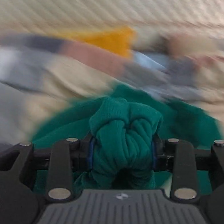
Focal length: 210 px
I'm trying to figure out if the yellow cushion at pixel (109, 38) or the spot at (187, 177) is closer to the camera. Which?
The spot at (187, 177)
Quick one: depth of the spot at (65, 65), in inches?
30.6 in
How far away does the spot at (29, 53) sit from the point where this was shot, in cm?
78.6 cm
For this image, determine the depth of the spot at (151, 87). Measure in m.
0.742 m
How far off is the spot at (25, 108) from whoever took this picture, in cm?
66.7 cm
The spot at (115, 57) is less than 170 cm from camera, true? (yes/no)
Yes
